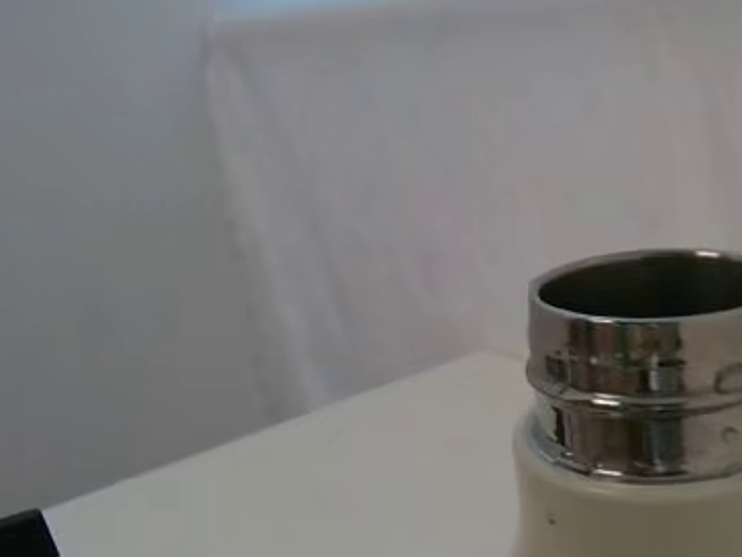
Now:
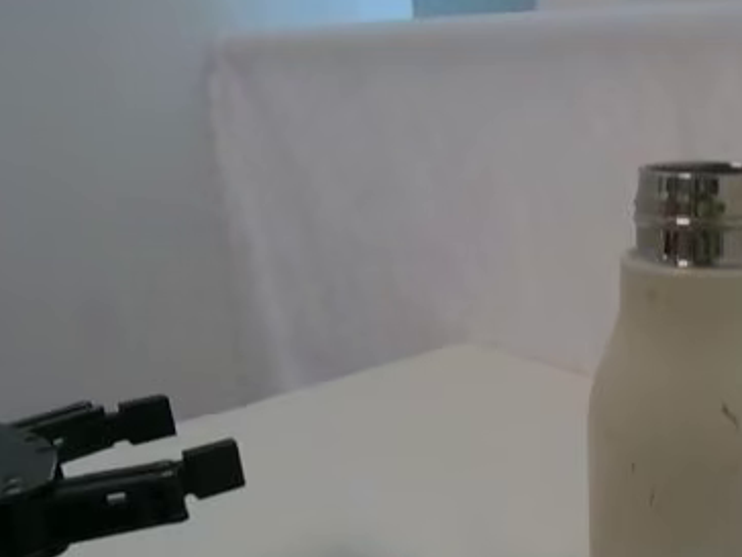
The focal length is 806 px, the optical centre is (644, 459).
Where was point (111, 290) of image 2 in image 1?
[114, 302]
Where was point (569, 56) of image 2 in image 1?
[577, 24]
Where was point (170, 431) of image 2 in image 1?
[47, 555]
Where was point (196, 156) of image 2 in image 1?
[197, 152]
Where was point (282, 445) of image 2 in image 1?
[266, 490]
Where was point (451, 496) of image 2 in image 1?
out of view
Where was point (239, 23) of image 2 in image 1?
[235, 3]
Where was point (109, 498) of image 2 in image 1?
out of view
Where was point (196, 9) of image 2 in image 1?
out of view
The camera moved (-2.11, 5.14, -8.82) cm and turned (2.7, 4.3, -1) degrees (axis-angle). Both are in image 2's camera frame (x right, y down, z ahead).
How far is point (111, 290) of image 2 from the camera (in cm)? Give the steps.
Match in image 1: (114, 302)
Lens distortion: small
Without the rotation = (114, 302) rotated by (-2.7, -4.3, 1) degrees = (31, 324)
Disparity in x = 31 - 111 = -80 px
Pixels from centre = 31 - 644 = -613 px
Depth = (focal length × move right - pixels from centre × move ahead) / disparity = (806 × (-2.11) - (-613) × (-8.82)) / (-80) = (-1700.66 - 5406.66) / (-80) = -7107.32 / (-80) = 88.8 cm
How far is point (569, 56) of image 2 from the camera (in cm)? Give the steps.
Match in image 1: (577, 24)
Lens distortion: small
Without the rotation = (577, 24) rotated by (-2.7, -4.3, 1) degrees = (525, 67)
Disparity in x = 525 - 569 = -44 px
Pixels from centre = 525 - 644 = -119 px
Depth = (focal length × move right - pixels from centre × move ahead) / disparity = (806 × (-2.11) - (-119) × (-8.82)) / (-44) = (-1700.66 - 1049.58) / (-44) = -2750.24 / (-44) = 62.5 cm
